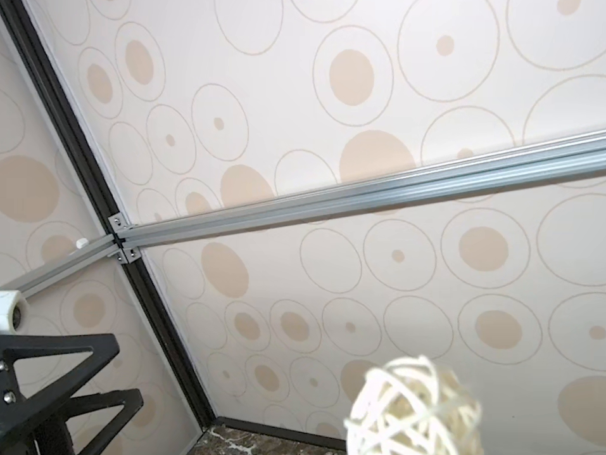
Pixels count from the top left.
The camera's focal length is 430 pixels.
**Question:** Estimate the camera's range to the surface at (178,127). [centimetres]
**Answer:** 68.5 centimetres

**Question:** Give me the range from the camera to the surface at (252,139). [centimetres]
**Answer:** 62.0 centimetres

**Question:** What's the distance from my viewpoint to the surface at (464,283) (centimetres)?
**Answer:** 54.0 centimetres

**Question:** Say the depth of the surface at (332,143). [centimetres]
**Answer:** 55.8 centimetres

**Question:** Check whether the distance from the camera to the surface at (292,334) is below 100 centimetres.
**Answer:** yes

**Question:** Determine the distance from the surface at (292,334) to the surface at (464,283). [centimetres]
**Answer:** 32.5 centimetres

